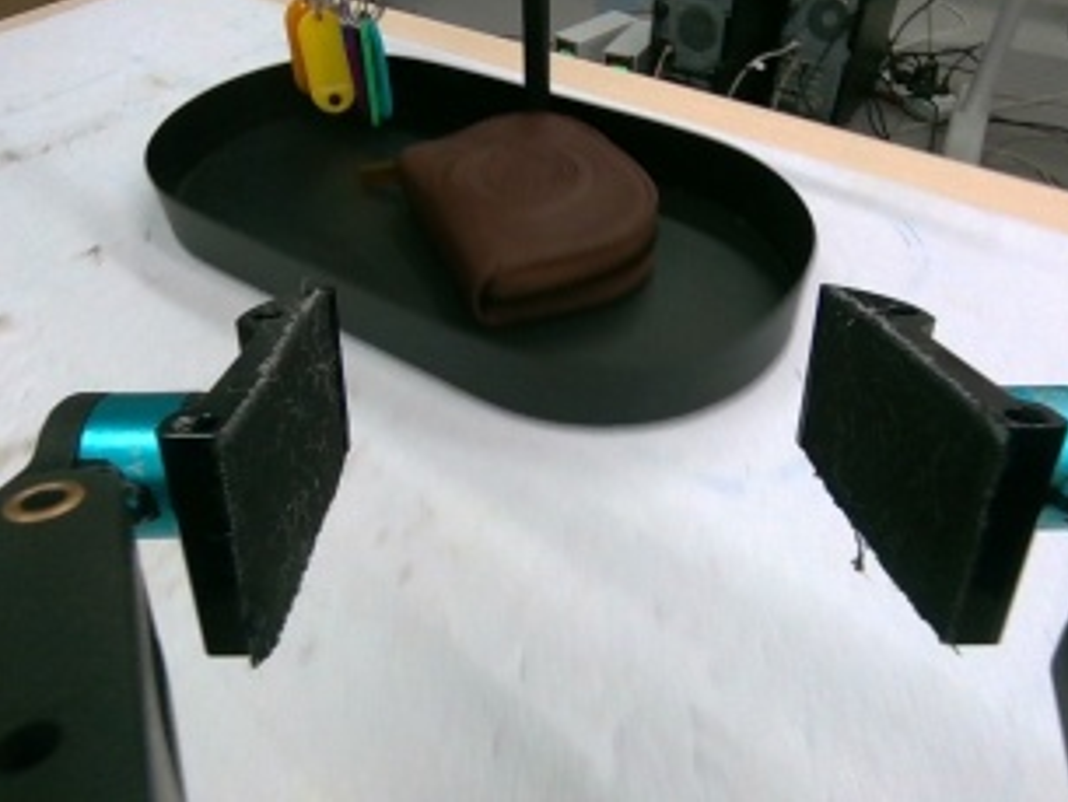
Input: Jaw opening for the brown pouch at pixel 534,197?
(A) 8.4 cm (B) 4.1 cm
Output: A
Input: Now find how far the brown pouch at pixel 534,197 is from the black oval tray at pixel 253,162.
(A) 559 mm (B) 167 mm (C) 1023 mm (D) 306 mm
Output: B
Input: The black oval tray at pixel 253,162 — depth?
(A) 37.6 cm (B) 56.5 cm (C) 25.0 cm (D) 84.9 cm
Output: A
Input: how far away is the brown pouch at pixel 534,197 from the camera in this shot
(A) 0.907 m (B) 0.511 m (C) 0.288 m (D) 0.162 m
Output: C
